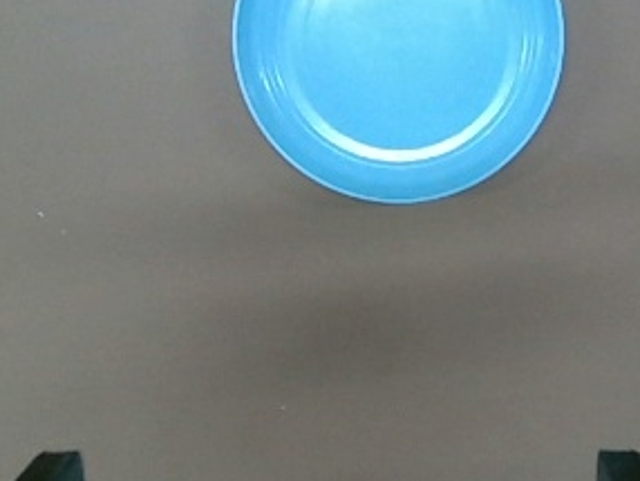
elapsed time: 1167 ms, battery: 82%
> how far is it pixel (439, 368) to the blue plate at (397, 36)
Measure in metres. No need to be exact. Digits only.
0.22
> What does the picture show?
It shows part of a blue plate on a grey-brown surface, with two dark gripper fingertips at the bottom corners.
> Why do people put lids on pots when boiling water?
A lid traps heat and steam, so the water boils faster.
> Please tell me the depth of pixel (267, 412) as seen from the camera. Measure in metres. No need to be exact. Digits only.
0.60
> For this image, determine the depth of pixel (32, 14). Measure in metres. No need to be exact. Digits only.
0.54
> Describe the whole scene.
A round, shiny blue plate sits on a plain grey-brown surface, partly cut off by the top edge of the photo. The tips of two dark gripper fingers show at the bottom left and bottom right corners. The rest of the surface is mostly bare, with a few tiny light specks.
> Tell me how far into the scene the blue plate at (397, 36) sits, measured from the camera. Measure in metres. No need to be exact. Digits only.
0.52
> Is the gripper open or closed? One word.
Open
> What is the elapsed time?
The elapsed time is 1167 ms.
